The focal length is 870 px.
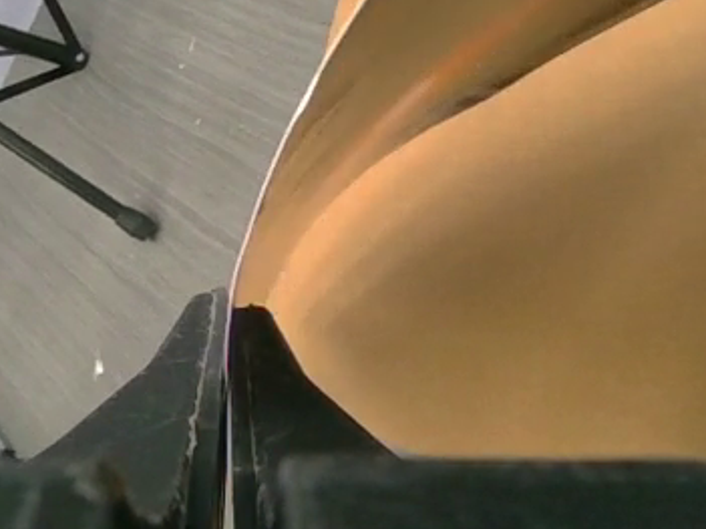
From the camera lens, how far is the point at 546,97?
44.5 cm

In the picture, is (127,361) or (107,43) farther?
(107,43)

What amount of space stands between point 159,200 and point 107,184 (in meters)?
0.067

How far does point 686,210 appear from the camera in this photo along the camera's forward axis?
394mm

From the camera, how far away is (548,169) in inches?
17.18

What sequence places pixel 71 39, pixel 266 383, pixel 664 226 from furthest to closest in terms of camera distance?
pixel 71 39 → pixel 664 226 → pixel 266 383

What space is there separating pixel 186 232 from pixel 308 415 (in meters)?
0.506

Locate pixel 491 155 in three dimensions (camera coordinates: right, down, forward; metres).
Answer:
(0.070, -0.056, 0.456)

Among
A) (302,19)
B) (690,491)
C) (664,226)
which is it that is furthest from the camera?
(302,19)

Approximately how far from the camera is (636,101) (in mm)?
418

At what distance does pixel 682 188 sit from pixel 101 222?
0.417 meters

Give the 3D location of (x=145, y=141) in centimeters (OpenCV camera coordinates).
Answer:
(-15.6, -9.2, 63.6)

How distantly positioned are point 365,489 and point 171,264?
0.568 m

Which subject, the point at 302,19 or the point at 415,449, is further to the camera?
the point at 302,19

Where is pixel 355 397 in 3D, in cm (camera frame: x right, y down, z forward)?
(-0.1, 7.0, 47.2)

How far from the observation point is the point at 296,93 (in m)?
0.554

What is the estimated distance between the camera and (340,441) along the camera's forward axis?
0.285 ft

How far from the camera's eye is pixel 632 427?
1.270 ft

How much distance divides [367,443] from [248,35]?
0.544 metres

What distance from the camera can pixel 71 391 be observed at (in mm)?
621

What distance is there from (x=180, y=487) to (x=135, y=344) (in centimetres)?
53.9

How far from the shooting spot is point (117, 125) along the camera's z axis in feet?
2.173

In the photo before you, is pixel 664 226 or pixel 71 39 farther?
pixel 71 39
